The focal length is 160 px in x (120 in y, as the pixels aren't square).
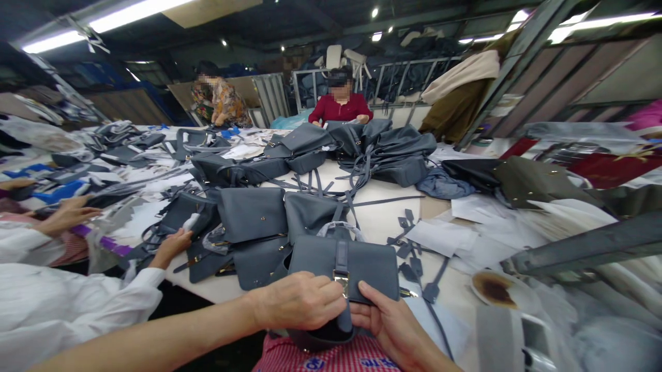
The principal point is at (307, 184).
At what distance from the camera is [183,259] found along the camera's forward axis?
0.61 meters

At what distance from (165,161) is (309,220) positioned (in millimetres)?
1445

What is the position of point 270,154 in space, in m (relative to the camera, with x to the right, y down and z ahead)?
(-0.232, -0.249, 1.019)

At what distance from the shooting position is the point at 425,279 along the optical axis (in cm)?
47.2

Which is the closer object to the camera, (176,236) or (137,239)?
(176,236)

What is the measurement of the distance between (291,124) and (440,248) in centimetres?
201.8

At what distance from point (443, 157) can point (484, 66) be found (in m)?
0.53

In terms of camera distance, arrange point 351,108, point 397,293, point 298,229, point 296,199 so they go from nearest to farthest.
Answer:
1. point 397,293
2. point 298,229
3. point 296,199
4. point 351,108

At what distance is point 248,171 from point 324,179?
1.365 ft

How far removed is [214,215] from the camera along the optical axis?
0.69m

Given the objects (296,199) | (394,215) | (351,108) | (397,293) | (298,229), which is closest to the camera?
(397,293)

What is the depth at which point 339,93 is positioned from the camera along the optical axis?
51.57 inches

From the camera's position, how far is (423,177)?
802 millimetres

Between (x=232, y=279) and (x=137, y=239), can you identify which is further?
(x=137, y=239)

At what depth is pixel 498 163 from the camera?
67.8cm

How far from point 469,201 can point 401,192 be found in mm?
259

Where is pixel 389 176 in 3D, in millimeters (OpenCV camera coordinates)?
(409, -56, 810)

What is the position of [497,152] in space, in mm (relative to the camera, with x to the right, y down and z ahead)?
(1288, -291, 1103)

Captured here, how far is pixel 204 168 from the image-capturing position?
30.06 inches

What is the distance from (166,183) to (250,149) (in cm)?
61.5

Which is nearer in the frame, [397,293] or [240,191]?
[397,293]

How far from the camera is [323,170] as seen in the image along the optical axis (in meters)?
1.01

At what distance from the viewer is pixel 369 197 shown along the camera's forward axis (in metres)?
0.76
